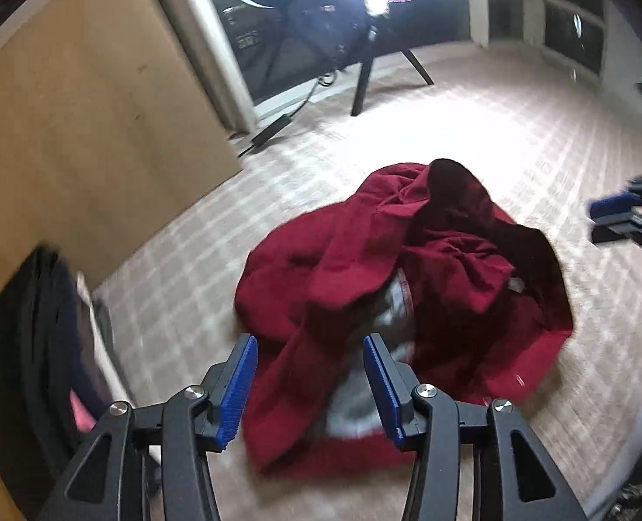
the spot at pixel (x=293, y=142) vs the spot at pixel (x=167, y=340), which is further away the spot at pixel (x=293, y=142)
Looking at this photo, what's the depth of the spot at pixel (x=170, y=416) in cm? 6 cm
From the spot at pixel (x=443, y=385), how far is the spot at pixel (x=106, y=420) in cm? 19 cm
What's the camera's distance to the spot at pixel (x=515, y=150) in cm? 29 cm
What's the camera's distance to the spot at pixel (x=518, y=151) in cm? 29 cm
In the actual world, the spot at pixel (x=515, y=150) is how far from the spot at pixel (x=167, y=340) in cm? 51 cm
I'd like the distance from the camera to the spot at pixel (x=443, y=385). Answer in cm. 16 cm
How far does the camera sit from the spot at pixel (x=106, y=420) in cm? 5 cm
